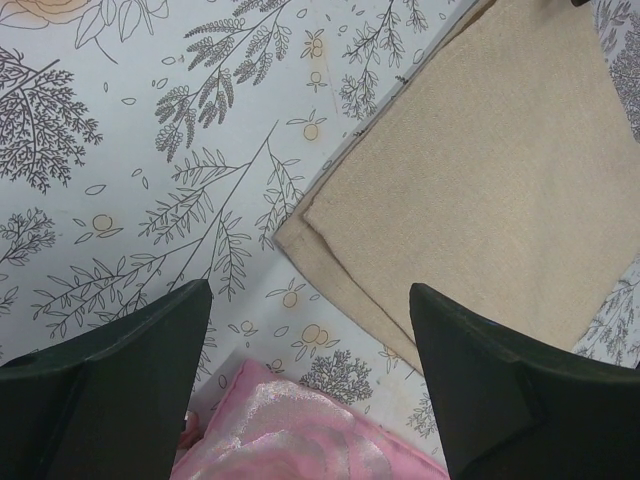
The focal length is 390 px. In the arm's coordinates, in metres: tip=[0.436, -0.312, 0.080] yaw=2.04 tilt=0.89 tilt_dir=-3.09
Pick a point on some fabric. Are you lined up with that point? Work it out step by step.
Fabric: at (490, 192)
Spot straight below the gripper: (260, 270)
Error right in the picture ≈ 0.163 m
Error up in the picture ≈ 0.042 m
Picture right, in the arm's axes = (cos(yaw), sin(yaw)) = (cos(2.04), sin(2.04)) = (-0.452, 0.892)
Picture up, in the arm's axes = (-sin(yaw), cos(yaw)) = (-0.892, -0.452)
Move = error right * picture right + error up * picture up = 0.163 * (-0.452, 0.892) + 0.042 * (-0.892, -0.452) = (-0.111, 0.126) m
Target = tip + move = (0.436, -0.312) + (-0.111, 0.126) = (0.325, -0.186) m
Distance to move = sqrt((-0.111)^2 + 0.126^2) = 0.168 m
Lined up (within 0.02 m)? 0.168 >= 0.02, so no
